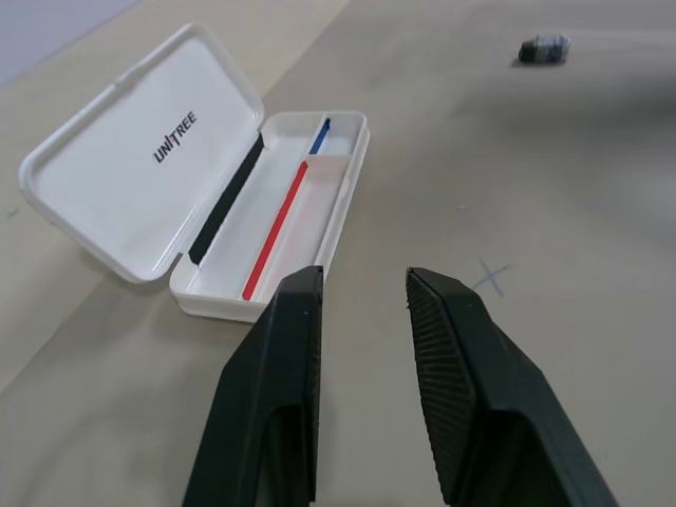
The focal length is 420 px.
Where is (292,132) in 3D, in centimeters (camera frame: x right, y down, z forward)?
(-3.6, -10.0, 34.1)

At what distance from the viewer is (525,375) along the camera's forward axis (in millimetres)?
62

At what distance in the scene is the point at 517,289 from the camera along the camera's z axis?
21.5 centimetres

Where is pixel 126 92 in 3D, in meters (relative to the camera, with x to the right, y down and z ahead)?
(-0.114, -0.088, 0.224)

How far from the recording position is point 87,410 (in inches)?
8.23

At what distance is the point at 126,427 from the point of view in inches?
7.82

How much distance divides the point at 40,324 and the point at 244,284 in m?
0.130

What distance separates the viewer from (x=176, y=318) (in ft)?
0.777

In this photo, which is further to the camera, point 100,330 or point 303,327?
point 100,330

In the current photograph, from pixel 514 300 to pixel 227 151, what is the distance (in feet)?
0.693

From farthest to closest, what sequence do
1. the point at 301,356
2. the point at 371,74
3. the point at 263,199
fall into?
1. the point at 371,74
2. the point at 263,199
3. the point at 301,356

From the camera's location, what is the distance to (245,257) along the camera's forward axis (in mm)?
257

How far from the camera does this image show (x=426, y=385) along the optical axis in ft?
0.264

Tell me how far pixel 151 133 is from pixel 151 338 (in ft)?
0.384

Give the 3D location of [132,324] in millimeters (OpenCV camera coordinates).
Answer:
(-118, 41, 241)

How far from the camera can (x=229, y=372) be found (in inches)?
2.56

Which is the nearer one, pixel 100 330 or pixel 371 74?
pixel 100 330

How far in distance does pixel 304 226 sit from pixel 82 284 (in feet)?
0.489

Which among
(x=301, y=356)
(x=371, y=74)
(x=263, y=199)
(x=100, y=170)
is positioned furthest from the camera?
(x=371, y=74)

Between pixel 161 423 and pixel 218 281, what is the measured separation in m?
0.083

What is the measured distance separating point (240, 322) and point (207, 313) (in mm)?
18

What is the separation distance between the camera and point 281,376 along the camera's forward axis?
0.204 ft

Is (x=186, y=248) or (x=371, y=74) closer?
(x=186, y=248)
